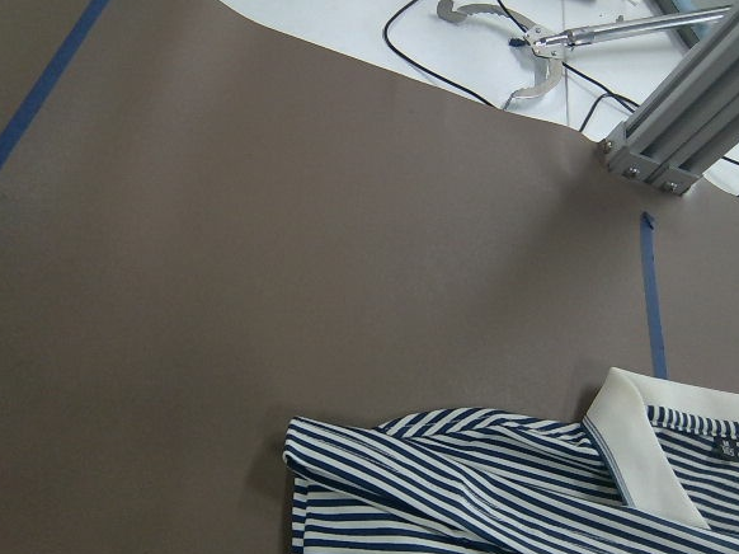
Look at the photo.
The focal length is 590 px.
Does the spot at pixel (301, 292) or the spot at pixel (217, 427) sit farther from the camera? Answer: spot at pixel (301, 292)
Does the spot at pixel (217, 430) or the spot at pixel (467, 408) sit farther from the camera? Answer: spot at pixel (467, 408)
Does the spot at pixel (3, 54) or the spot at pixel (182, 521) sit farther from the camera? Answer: spot at pixel (3, 54)
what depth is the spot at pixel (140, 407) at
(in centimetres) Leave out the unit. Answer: 26.7
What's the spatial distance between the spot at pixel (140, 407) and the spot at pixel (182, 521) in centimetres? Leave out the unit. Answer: 5.4
